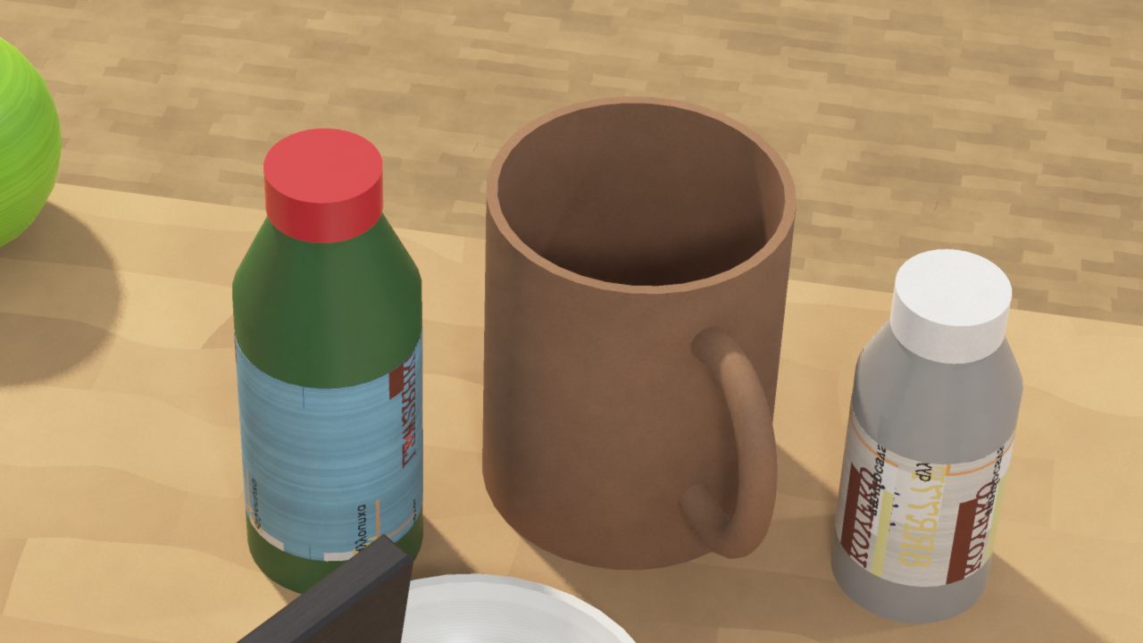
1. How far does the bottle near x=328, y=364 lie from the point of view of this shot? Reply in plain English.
740 mm, roughly.
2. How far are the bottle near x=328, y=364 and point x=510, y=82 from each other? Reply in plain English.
About 1602 mm apart.
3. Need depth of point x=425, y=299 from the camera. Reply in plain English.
892 mm.
